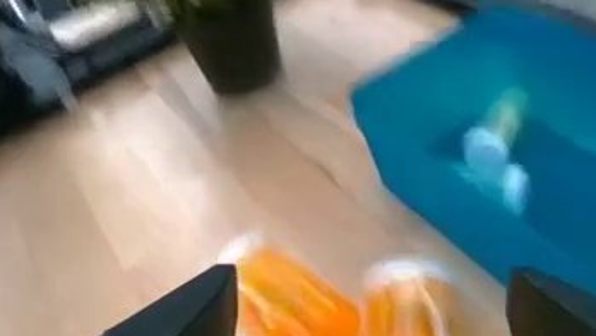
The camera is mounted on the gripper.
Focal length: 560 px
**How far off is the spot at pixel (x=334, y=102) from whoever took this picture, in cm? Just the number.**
43.3

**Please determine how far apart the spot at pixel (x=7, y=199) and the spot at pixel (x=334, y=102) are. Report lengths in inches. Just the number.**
10.6

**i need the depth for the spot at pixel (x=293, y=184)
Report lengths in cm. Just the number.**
37.4

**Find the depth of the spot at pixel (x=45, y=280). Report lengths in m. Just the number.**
0.365

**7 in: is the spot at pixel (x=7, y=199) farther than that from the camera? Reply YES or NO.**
YES.

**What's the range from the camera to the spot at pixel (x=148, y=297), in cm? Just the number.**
33.0

